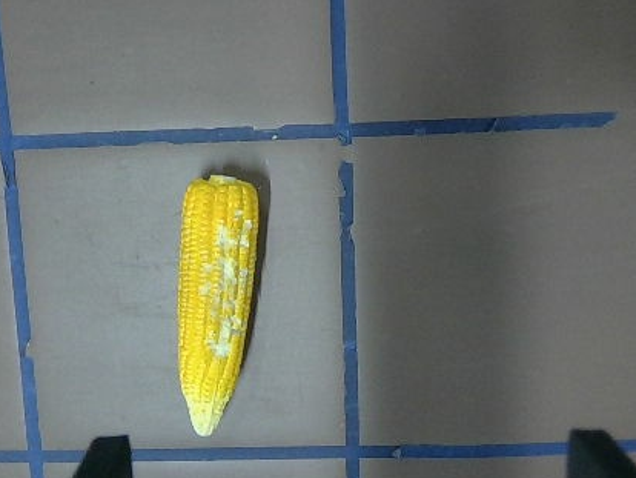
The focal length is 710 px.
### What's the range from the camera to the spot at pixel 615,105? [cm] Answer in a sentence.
Its depth is about 48.1cm.

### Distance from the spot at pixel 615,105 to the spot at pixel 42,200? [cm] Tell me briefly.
About 39.9cm.

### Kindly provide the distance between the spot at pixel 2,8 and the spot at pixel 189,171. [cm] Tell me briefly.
Best guess: 16.8cm.

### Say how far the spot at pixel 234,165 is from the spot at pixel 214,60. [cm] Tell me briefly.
Looks like 7.3cm.

